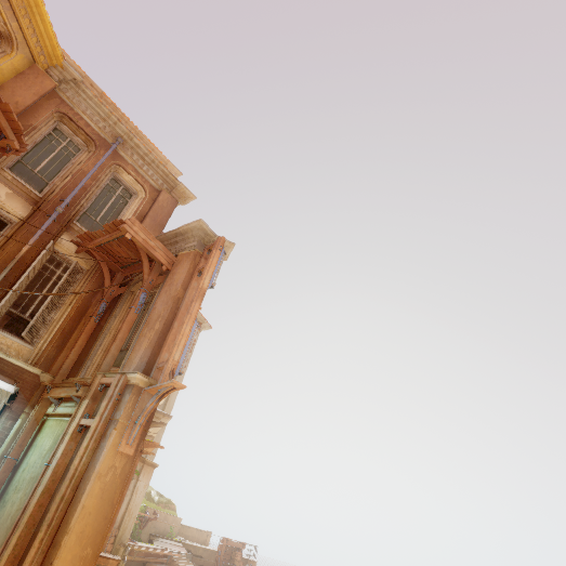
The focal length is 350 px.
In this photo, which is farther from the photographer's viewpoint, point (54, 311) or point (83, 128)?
point (83, 128)

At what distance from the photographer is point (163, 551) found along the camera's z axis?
21532mm

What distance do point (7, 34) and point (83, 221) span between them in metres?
5.49

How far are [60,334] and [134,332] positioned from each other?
76.8 inches

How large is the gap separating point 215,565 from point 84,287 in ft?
89.7

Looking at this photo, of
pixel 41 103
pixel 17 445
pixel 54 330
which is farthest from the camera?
pixel 41 103

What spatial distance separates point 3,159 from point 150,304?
5875mm

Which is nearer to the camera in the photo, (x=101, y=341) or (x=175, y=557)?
(x=101, y=341)

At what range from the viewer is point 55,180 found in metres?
10.2

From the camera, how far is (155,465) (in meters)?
17.6

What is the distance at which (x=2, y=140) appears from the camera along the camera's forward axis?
779 cm

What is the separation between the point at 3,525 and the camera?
6617 millimetres

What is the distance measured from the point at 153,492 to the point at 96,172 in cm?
3208

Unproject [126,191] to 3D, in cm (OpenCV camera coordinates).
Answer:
(-606, -350, 1247)

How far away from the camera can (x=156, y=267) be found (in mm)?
9635

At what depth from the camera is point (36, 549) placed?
540cm

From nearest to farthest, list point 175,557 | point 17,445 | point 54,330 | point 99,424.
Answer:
point 99,424 → point 17,445 → point 54,330 → point 175,557

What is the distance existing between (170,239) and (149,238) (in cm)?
107

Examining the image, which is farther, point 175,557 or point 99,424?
point 175,557

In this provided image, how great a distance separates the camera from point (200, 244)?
989 centimetres

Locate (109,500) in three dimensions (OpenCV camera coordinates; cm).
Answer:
(-320, 391, 619)

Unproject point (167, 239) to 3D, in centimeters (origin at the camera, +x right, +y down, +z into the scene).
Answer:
(-368, -135, 1032)

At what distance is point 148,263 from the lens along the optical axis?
374 inches
